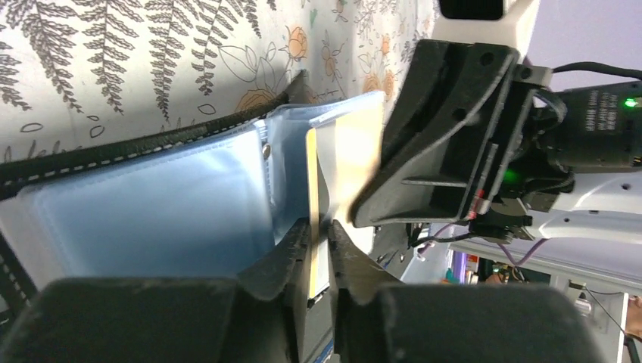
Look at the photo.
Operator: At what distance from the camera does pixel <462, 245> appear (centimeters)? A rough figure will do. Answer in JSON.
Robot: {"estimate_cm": 75}
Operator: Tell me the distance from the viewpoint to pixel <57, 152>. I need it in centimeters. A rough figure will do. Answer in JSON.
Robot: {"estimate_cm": 10}
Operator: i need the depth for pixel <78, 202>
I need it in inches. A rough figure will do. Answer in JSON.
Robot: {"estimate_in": 4}
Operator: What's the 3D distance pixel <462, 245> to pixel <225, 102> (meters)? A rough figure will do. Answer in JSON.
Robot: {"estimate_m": 0.72}
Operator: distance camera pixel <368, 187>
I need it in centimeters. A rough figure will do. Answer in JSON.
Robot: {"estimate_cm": 17}
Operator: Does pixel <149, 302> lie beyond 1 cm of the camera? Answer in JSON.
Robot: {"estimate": true}
